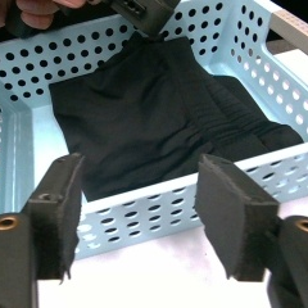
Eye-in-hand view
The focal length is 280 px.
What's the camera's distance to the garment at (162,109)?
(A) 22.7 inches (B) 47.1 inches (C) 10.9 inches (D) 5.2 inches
(C)

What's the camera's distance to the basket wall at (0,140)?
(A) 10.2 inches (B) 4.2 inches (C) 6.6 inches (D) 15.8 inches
(A)

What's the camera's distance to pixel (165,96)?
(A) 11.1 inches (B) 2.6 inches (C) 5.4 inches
(A)

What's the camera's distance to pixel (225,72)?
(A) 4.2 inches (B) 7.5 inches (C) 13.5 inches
(C)

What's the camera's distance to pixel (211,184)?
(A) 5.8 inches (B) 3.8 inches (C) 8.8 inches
(B)

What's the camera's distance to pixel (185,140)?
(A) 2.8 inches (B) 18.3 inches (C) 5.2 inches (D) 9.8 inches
(D)

